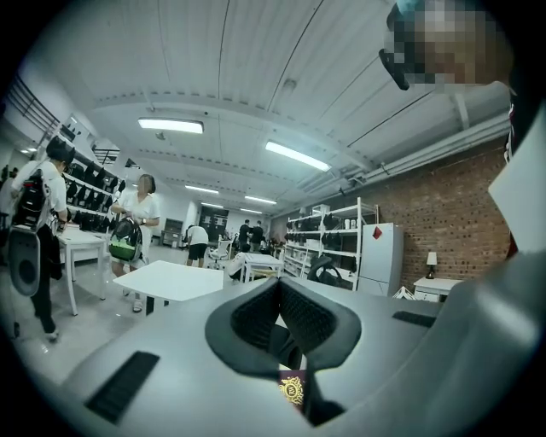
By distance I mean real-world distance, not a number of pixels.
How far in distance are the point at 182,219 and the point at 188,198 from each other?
2.802 feet

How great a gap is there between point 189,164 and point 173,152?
554 mm

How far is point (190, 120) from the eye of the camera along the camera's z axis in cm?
138.7

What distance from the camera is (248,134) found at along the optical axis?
6.875ft

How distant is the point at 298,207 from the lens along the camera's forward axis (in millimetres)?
4853

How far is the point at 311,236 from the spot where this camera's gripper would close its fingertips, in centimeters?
363.9

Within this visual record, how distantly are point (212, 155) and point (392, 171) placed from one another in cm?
388.1

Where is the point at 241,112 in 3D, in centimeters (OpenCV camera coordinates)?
(-46.1, -141.9, 142.9)

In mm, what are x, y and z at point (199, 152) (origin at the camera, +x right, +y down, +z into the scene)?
(-1841, -1582, 2680)

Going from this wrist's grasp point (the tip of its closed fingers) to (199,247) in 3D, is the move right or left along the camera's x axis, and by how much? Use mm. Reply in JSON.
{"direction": "left", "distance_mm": 1691}

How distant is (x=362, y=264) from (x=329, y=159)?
6.937 feet

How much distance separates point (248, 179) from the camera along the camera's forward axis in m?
3.804

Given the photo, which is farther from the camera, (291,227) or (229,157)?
(291,227)

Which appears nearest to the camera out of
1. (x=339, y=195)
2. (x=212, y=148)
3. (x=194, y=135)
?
(x=194, y=135)

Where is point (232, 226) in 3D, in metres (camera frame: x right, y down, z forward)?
(-1.728, 0.367, 5.074)

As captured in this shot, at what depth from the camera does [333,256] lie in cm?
294.4

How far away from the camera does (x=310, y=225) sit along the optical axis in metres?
3.475

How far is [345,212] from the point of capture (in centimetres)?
247.9

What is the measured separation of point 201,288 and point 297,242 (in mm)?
3312

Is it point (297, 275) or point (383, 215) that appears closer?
point (383, 215)

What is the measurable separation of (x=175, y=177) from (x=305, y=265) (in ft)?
17.388

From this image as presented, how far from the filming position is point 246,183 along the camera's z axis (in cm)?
414.0

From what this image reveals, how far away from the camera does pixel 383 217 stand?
211.1 centimetres

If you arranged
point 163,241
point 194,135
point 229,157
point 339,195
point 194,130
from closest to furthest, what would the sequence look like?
point 194,130 → point 194,135 → point 229,157 → point 339,195 → point 163,241

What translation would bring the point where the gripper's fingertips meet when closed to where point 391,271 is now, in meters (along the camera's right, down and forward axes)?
(1.584, 0.695, 1.238)

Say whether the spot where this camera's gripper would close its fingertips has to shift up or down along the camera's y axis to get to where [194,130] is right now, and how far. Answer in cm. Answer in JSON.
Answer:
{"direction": "up", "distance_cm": 135.0}

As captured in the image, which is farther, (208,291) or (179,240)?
(179,240)
